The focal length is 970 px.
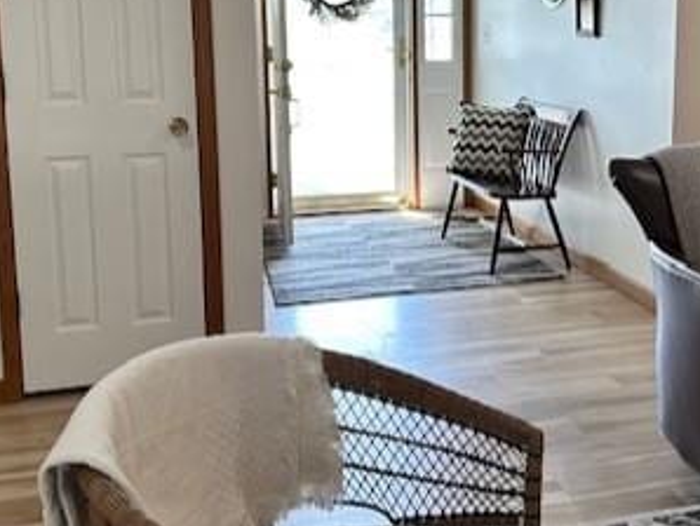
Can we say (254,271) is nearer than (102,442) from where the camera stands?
No

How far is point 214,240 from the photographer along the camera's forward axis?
11.8 feet

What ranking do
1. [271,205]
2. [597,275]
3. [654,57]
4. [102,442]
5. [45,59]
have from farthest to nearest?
1. [271,205]
2. [597,275]
3. [654,57]
4. [45,59]
5. [102,442]

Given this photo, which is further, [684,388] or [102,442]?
[684,388]

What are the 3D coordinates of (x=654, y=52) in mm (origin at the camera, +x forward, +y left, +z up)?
(4007, -1307, 903)

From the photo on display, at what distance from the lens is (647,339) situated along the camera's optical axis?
3.93 m

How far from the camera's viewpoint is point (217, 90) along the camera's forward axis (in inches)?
138

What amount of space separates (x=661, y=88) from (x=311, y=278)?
1.98m

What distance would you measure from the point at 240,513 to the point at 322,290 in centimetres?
309

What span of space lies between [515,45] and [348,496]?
432 centimetres

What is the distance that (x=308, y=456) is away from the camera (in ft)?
5.67

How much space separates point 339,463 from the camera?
5.69ft

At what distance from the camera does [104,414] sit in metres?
1.43

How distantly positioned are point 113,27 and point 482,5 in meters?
3.30

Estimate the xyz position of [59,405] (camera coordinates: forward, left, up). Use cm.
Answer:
(357, 98, -48)

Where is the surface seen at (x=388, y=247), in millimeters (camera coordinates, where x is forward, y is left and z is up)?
(5514, -225, 90)

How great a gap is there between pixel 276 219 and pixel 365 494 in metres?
4.25

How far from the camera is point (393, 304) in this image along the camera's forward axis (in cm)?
452

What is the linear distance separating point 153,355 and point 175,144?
6.69ft

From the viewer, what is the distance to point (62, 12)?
337cm

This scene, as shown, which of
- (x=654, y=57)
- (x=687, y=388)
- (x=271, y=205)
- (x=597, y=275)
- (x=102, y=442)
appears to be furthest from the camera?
(x=271, y=205)

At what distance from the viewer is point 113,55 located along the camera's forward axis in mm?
3429

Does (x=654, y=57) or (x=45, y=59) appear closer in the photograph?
(x=45, y=59)
